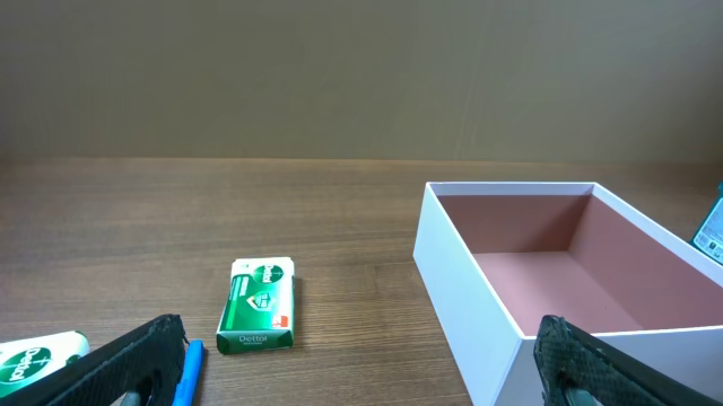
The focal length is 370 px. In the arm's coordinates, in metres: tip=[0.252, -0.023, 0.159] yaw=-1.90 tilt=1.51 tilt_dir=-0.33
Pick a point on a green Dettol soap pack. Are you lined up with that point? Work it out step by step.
Green Dettol soap pack: pixel (34, 356)
Where the gripper would land, going straight down: below the picture
Offset right in the picture ≈ -0.208 m
Offset up in the picture ≈ 0.093 m
Picture right, in the arm's axes = (cos(yaw), sin(yaw)) = (cos(-1.90), sin(-1.90)) = (-0.323, -0.946)
Picture up, in the arm's axes = (-sin(yaw), cos(yaw)) = (0.946, -0.323)
Move = offset right × picture right + offset up × picture up = -0.208 × (-0.323, -0.946) + 0.093 × (0.946, -0.323) = (0.155, 0.167) m
Goal = tip + move = (0.252, -0.023) + (0.155, 0.167) = (0.407, 0.144) m
Length of the move = √(0.155² + 0.167²) = 0.228 m
Lined up (within 0.02 m)? 0.228 ≥ 0.02, so no
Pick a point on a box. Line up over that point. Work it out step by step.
Box: pixel (533, 249)
Where the gripper would land, going straight down: below the picture
Offset right in the picture ≈ 0.211 m
Offset up in the picture ≈ 0.279 m
Picture right, in the arm's axes = (cos(yaw), sin(yaw)) = (cos(-1.90), sin(-1.90)) = (-0.323, -0.946)
Picture up, in the arm's axes = (-sin(yaw), cos(yaw)) = (0.946, -0.323)
Move = offset right × picture right + offset up × picture up = 0.211 × (-0.323, -0.946) + 0.279 × (0.946, -0.323) = (0.196, -0.290) m
Goal = tip + move = (0.252, -0.023) + (0.196, -0.290) = (0.448, -0.313) m
Length of the move = √(0.196² + (-0.290)²) = 0.350 m
Lined up to begin with (within 0.02 m)? 0.350 ≥ 0.02, so no
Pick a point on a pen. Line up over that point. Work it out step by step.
Pen: pixel (194, 354)
Where the gripper would land, going straight down: below the picture
Offset right in the picture ≈ -0.114 m
Offset up in the picture ≈ 0.113 m
Picture right, in the arm's axes = (cos(yaw), sin(yaw)) = (cos(-1.90), sin(-1.90)) = (-0.323, -0.946)
Picture up, in the arm's axes = (-sin(yaw), cos(yaw)) = (0.946, -0.323)
Move = offset right × picture right + offset up × picture up = -0.114 × (-0.323, -0.946) + 0.113 × (0.946, -0.323) = (0.144, 0.071) m
Goal = tip + move = (0.252, -0.023) + (0.144, 0.071) = (0.396, 0.048) m
Length of the move = √(0.144² + 0.071²) = 0.161 m
Lined up to begin with (within 0.02 m)? 0.161 ≥ 0.02, so no
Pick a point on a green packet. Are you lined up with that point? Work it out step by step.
Green packet: pixel (257, 317)
Where the gripper would land, going straight down: below the picture
Offset right in the picture ≈ -0.072 m
Offset up in the picture ≈ 0.138 m
Picture right, in the arm's axes = (cos(yaw), sin(yaw)) = (cos(-1.90), sin(-1.90)) = (-0.323, -0.946)
Picture up, in the arm's axes = (-sin(yaw), cos(yaw)) = (0.946, -0.323)
Move = offset right × picture right + offset up × picture up = -0.072 × (-0.323, -0.946) + 0.138 × (0.946, -0.323) = (0.154, 0.024) m
Goal = tip + move = (0.252, -0.023) + (0.154, 0.024) = (0.406, 0.001) m
Length of the move = √(0.154² + 0.024²) = 0.156 m
Lined up (within 0.02 m)? 0.156 ≥ 0.02, so no
